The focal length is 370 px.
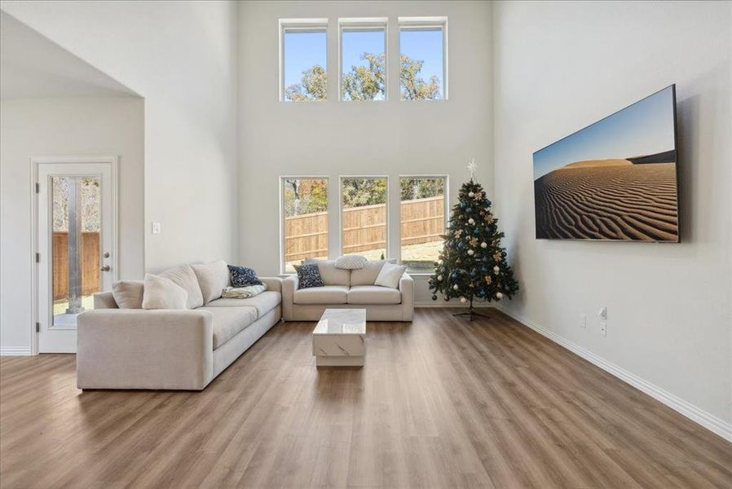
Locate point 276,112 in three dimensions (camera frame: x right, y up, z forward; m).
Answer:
(-1.62, 2.38, 6.71)

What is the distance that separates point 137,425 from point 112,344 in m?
0.85

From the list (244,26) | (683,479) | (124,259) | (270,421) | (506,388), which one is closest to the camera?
(683,479)

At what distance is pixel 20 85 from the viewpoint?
11.8 feet

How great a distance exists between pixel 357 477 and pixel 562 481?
1040 mm

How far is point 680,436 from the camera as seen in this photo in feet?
7.50

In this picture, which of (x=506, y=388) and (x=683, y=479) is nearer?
(x=683, y=479)

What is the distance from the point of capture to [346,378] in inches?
129

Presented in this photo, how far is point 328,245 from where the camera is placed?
268 inches

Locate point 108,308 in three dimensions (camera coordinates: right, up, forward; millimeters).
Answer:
(-2316, -576, 3340)

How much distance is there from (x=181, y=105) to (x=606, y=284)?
5.20 m

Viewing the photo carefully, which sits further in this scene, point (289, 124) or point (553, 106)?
point (289, 124)

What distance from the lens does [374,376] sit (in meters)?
3.32

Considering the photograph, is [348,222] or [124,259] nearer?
[124,259]

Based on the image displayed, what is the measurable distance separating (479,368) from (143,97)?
14.4 feet

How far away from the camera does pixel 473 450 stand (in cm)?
216

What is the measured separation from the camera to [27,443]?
2.26 m

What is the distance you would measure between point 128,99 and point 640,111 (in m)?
4.76

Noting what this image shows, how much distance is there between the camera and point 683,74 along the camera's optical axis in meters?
2.57

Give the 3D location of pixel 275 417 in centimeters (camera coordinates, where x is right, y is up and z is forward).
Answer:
(-63, -120, 256)

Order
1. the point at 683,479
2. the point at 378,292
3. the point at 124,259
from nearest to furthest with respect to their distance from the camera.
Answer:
1. the point at 683,479
2. the point at 124,259
3. the point at 378,292

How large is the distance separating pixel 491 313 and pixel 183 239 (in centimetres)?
471

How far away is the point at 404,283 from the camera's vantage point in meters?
5.50
